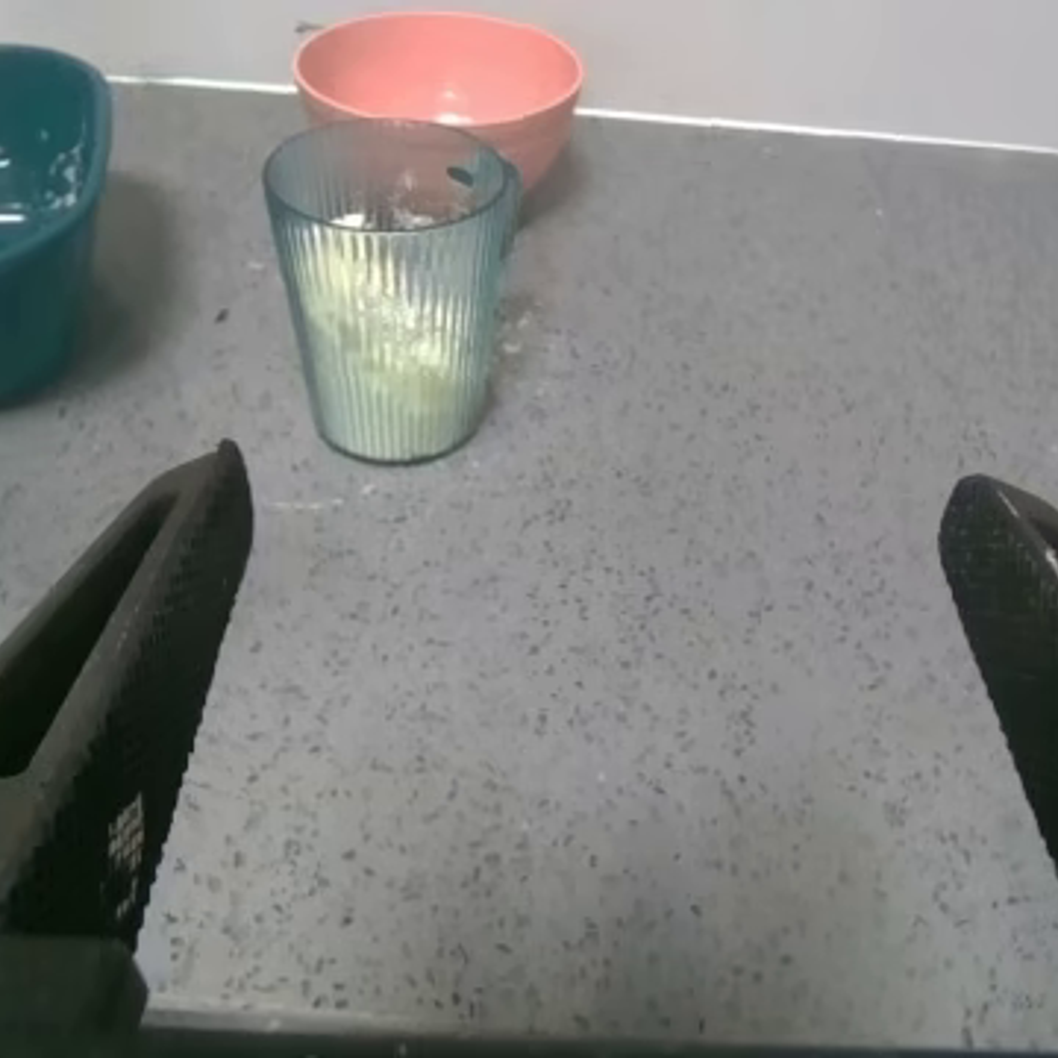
### How long is the cup at its longest point in millimetres?
133 mm

### What does the cup measure across in millimetres?
75 mm

